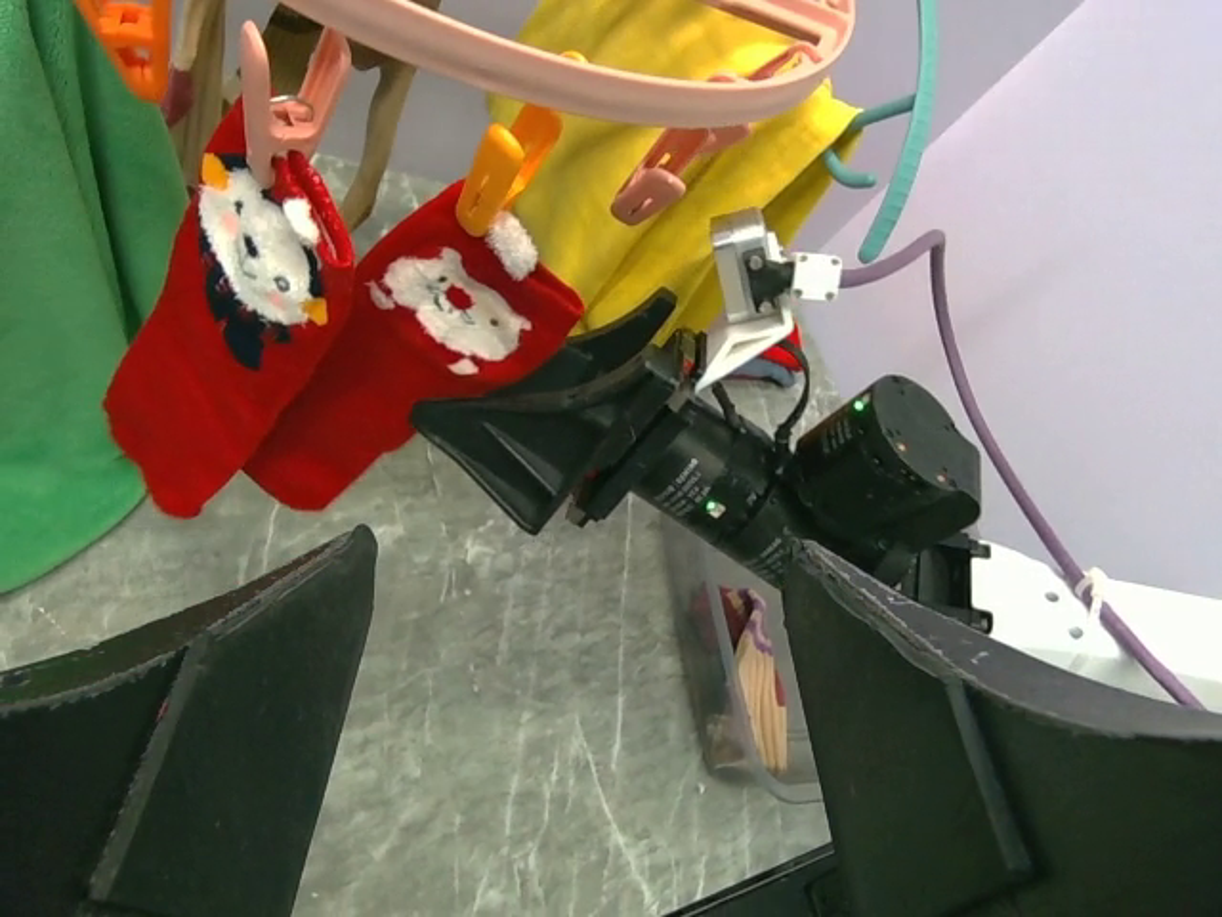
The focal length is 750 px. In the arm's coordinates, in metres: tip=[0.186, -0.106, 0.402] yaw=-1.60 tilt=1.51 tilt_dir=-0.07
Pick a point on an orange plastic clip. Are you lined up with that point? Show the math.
Orange plastic clip: at (510, 153)
Where the gripper would land if lowered vertically: (230, 830)
Error right in the picture ≈ -0.019 m, ignoring height (the point only appears right of the landing spot because of the viewpoint)
Error up in the picture ≈ 0.153 m
Picture right, in the arm's axes = (cos(yaw), sin(yaw)) = (cos(-1.60), sin(-1.60)) = (-0.029, -1.000)
Picture up, in the arm's axes = (-sin(yaw), cos(yaw)) = (1.000, -0.029)
Move = error right * picture right + error up * picture up = -0.019 * (-0.029, -1.000) + 0.153 * (1.000, -0.029) = (0.154, 0.015) m
Goal = tip + move = (0.186, -0.106) + (0.154, 0.015) = (0.340, -0.091) m
Distance to move = sqrt(0.154^2 + 0.015^2) = 0.155 m
Lined up (within 0.02 m)? 0.155 >= 0.02, so no
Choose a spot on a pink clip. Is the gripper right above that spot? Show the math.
Pink clip: at (287, 123)
Where the gripper would land if lowered vertically: (230, 830)
Error right in the picture ≈ -0.086 m, ignoring height (the point only appears right of the landing spot because of the viewpoint)
Error up in the picture ≈ 0.157 m
Picture right, in the arm's axes = (cos(yaw), sin(yaw)) = (cos(-1.60), sin(-1.60)) = (-0.029, -1.000)
Picture up, in the arm's axes = (-sin(yaw), cos(yaw)) = (1.000, -0.029)
Move = error right * picture right + error up * picture up = -0.086 * (-0.029, -1.000) + 0.157 * (1.000, -0.029) = (0.159, 0.081) m
Goal = tip + move = (0.186, -0.106) + (0.159, 0.081) = (0.345, -0.025) m
Distance to move = sqrt(0.159^2 + 0.081^2) = 0.178 m
Lined up (within 0.02 m)? 0.178 >= 0.02, so no
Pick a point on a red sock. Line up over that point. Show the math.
Red sock: at (256, 295)
Where the gripper would land if lowered vertically: (230, 830)
Error right in the picture ≈ -0.077 m, ignoring height (the point only appears right of the landing spot because of the viewpoint)
Error up in the picture ≈ 0.136 m
Picture right, in the arm's axes = (cos(yaw), sin(yaw)) = (cos(-1.60), sin(-1.60)) = (-0.029, -1.000)
Picture up, in the arm's axes = (-sin(yaw), cos(yaw)) = (1.000, -0.029)
Move = error right * picture right + error up * picture up = -0.077 * (-0.029, -1.000) + 0.136 * (1.000, -0.029) = (0.138, 0.073) m
Goal = tip + move = (0.186, -0.106) + (0.138, 0.073) = (0.324, -0.033) m
Distance to move = sqrt(0.138^2 + 0.073^2) = 0.156 m
Lined up before the move (within 0.02 m)? 0.156 >= 0.02, so no
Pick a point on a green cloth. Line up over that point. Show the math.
Green cloth: at (90, 180)
Where the gripper would land if lowered vertically: (230, 830)
Error right in the picture ≈ -0.159 m
Error up in the picture ≈ 0.215 m
Picture right, in the arm's axes = (cos(yaw), sin(yaw)) = (cos(-1.60), sin(-1.60)) = (-0.029, -1.000)
Picture up, in the arm's axes = (-sin(yaw), cos(yaw)) = (1.000, -0.029)
Move = error right * picture right + error up * picture up = -0.159 * (-0.029, -1.000) + 0.215 * (1.000, -0.029) = (0.220, 0.153) m
Goal = tip + move = (0.186, -0.106) + (0.220, 0.153) = (0.406, 0.047) m
Distance to move = sqrt(0.220^2 + 0.153^2) = 0.268 m
Lined up before the move (within 0.02 m)? 0.268 >= 0.02, so no
